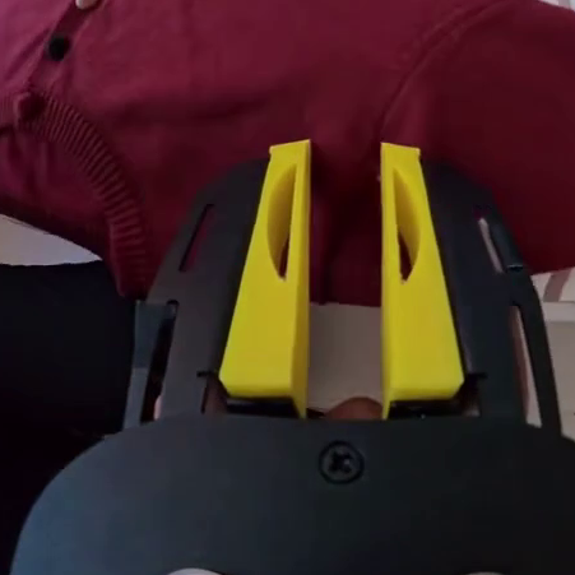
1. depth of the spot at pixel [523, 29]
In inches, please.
5.1
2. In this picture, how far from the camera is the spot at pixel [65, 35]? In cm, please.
17.3
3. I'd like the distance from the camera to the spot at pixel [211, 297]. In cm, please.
8.1
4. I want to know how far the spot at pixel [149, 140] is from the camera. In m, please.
0.180
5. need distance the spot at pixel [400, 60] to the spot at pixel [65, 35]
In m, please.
0.217
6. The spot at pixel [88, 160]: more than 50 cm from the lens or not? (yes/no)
No
